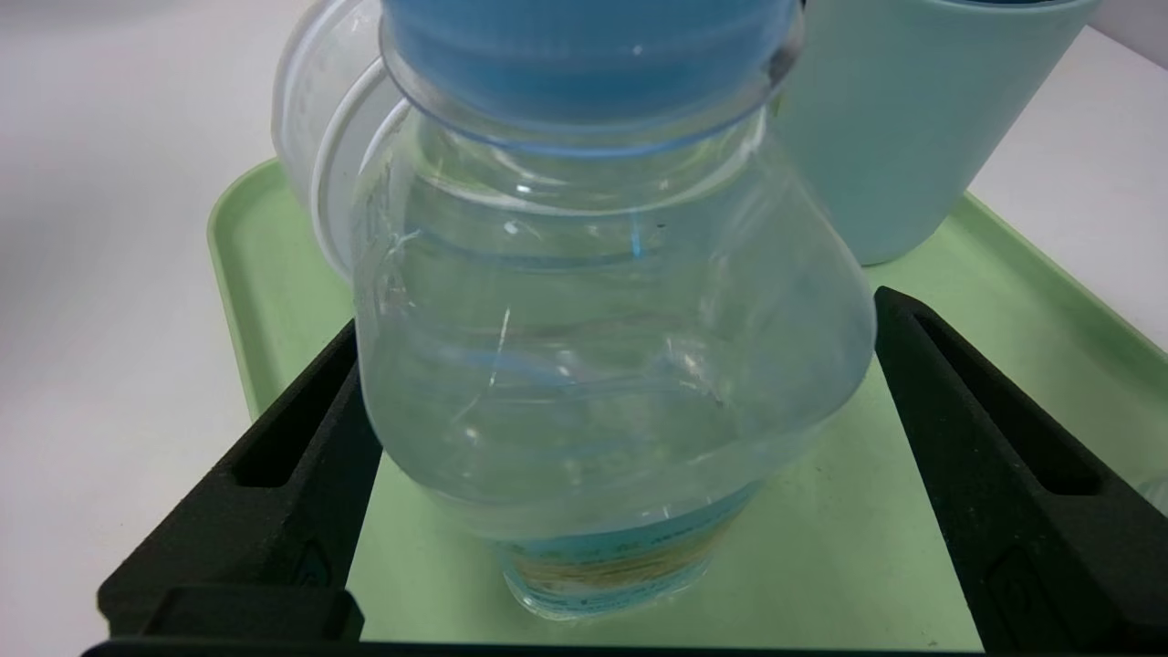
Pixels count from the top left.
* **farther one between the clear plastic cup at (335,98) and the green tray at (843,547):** green tray
